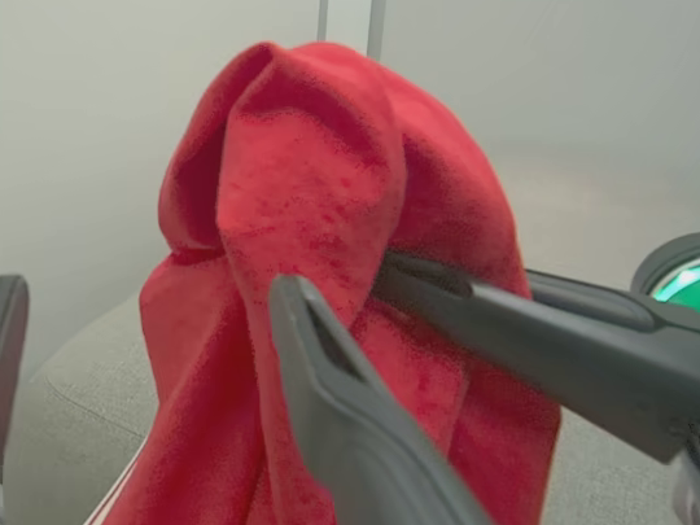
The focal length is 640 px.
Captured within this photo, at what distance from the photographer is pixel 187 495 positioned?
145mm

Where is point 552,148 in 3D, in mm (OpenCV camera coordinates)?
(377, -221, 1364)

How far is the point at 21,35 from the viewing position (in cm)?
68.8

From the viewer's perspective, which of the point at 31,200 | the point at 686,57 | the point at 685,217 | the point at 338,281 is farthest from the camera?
the point at 686,57

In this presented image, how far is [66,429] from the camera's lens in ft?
1.550

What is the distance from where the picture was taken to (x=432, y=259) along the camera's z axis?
0.524ft

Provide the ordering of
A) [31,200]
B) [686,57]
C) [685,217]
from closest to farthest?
[31,200] < [685,217] < [686,57]

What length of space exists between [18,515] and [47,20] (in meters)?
0.578

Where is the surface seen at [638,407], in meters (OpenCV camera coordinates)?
(0.058, 0.030, 0.152)

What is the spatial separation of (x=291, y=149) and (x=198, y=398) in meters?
0.060

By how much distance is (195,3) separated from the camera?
1.022m

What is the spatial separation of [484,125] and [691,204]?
0.443 m

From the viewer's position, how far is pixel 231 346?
0.471ft

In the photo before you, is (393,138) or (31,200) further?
(31,200)

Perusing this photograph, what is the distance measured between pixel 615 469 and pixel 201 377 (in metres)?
0.376

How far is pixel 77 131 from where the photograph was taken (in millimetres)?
814

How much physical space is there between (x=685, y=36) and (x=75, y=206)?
3.410ft

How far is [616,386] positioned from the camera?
0.151m

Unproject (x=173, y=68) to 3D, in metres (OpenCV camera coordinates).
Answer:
(-0.281, -0.321, 1.003)

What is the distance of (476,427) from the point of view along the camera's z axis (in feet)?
0.591

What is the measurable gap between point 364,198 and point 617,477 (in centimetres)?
36.9

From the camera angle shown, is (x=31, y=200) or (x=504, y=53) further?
(x=504, y=53)
